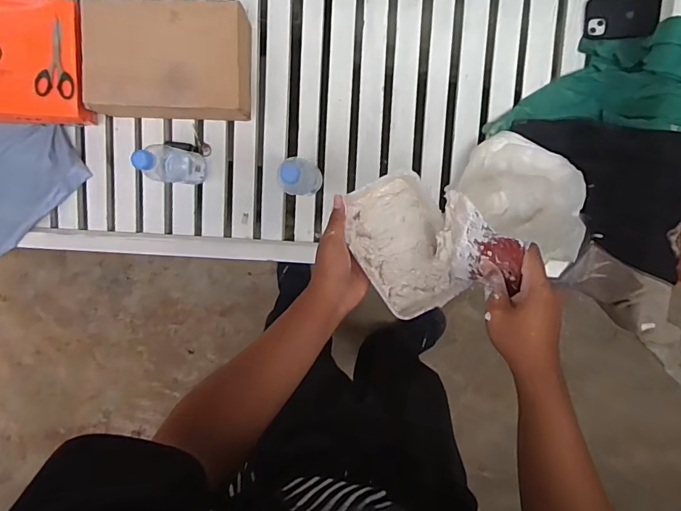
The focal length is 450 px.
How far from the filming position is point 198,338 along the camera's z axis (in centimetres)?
146.8

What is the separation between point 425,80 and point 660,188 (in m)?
0.488

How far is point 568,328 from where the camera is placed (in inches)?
55.97

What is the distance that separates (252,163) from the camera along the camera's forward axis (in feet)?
3.235

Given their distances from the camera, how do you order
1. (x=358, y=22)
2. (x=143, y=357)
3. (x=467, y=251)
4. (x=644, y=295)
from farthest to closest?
(x=143, y=357)
(x=358, y=22)
(x=644, y=295)
(x=467, y=251)

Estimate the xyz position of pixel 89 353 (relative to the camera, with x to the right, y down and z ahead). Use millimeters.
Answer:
(-862, 337, 1529)

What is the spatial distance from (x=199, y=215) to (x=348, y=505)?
74.9cm

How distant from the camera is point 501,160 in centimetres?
88.3

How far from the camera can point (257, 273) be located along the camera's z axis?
1.433 metres

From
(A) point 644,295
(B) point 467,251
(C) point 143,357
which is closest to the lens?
(B) point 467,251

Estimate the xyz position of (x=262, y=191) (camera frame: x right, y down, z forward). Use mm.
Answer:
(-173, -143, 990)

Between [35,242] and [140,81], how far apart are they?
47.8cm

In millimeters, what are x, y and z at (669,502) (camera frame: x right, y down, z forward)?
(1099, 826, 1489)

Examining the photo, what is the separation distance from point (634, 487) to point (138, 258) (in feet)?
5.936

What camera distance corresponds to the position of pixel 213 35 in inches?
33.69

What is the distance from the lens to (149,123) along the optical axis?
100.5cm

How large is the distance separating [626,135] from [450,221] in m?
0.550

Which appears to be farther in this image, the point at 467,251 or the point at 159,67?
the point at 159,67

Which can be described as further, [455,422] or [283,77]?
[455,422]

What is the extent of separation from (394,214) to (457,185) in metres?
0.427

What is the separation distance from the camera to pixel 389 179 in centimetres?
55.8

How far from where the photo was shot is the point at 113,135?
1011 millimetres
